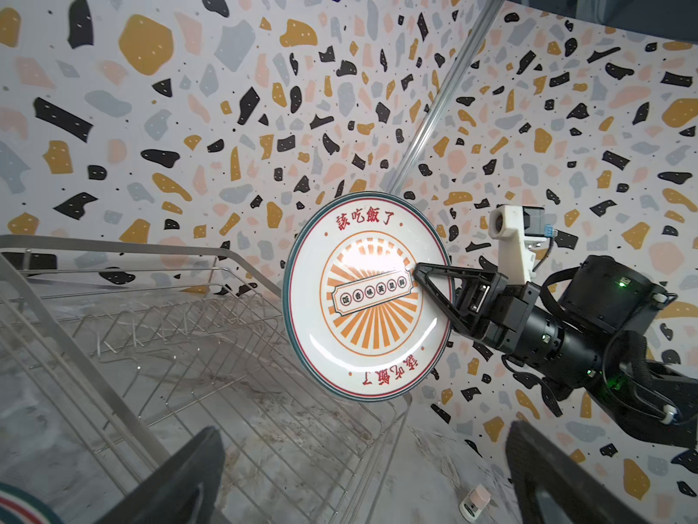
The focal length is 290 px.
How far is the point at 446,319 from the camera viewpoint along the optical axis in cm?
29.9

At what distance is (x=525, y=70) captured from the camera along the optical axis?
0.769m

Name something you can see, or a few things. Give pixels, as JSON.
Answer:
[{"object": "silver wire dish rack", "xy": [168, 326]}]

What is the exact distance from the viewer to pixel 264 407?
0.421 metres

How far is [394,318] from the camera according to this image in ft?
0.938

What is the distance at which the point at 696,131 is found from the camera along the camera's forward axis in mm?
581

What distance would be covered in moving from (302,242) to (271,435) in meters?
0.275

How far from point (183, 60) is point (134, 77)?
68 mm

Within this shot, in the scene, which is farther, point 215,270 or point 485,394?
point 485,394

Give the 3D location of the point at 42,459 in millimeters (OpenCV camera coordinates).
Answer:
(-256, 155, 252)

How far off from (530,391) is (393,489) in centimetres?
43.4

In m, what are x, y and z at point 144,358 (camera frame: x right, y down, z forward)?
(-0.268, 0.119, 0.394)

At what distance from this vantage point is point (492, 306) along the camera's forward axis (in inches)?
11.00

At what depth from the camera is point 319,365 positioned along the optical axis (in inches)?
9.59

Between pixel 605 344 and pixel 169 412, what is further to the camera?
pixel 169 412

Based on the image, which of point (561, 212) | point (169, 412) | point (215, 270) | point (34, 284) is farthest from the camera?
point (561, 212)

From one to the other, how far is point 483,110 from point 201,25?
2.270ft

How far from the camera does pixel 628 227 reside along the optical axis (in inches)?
24.07
